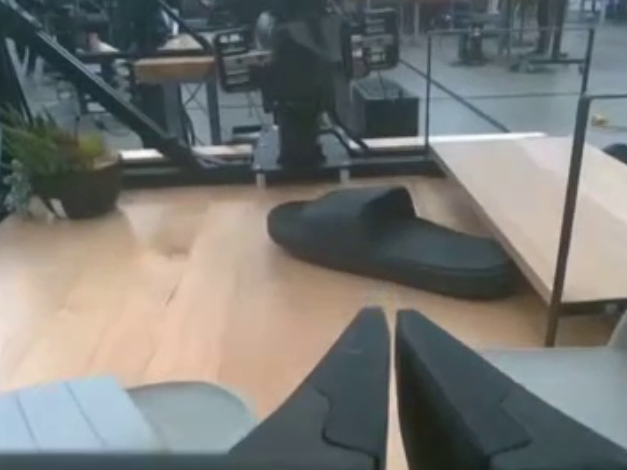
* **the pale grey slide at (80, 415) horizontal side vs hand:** left
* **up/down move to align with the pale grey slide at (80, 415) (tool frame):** down by 11.4 centimetres
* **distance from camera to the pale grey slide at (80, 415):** 26.9 centimetres
